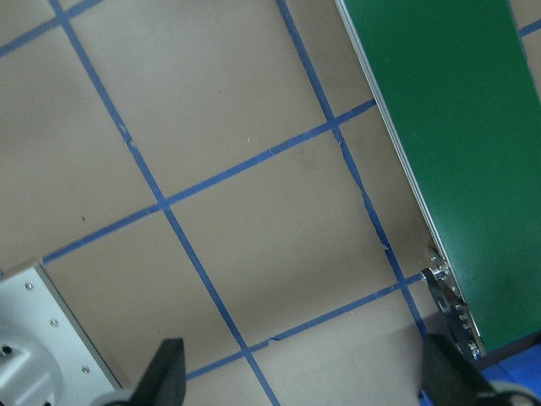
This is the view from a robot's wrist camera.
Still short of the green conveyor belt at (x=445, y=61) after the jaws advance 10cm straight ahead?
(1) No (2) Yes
2
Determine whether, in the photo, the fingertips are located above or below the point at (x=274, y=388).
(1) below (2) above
2
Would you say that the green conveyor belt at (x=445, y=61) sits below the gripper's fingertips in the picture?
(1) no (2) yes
1
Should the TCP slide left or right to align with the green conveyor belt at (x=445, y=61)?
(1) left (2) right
2
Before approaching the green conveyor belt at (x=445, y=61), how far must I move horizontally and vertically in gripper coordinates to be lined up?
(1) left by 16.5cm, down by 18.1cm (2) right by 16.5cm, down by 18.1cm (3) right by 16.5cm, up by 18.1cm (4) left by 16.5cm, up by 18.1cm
3
